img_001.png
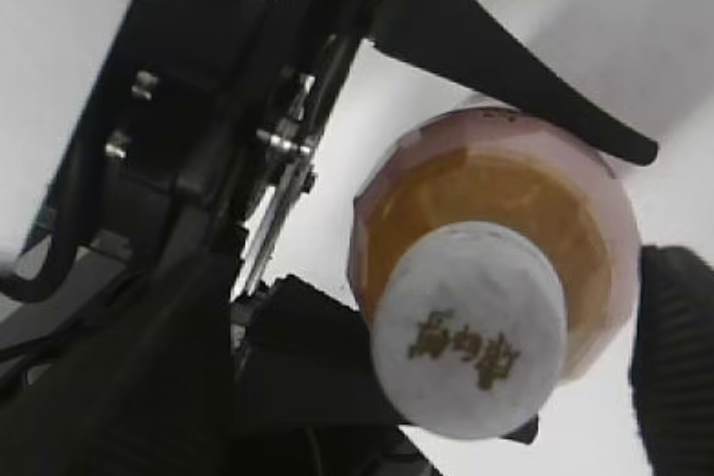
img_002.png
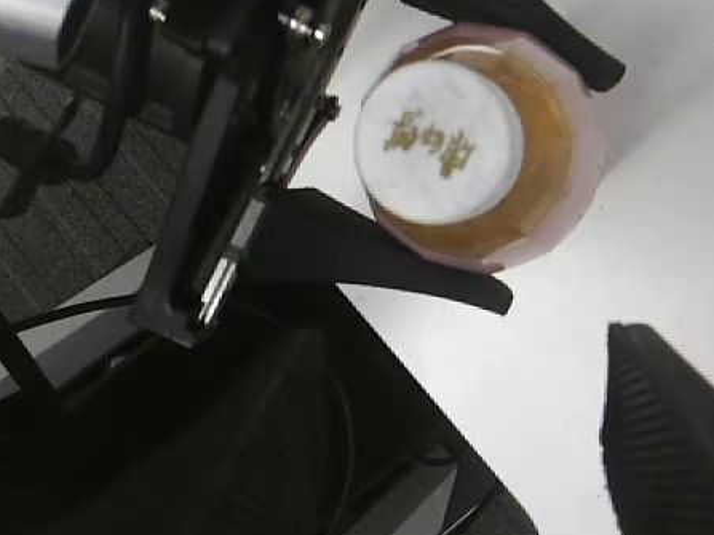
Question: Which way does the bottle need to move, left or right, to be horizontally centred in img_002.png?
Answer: Left.

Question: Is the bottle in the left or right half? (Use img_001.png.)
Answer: Right.

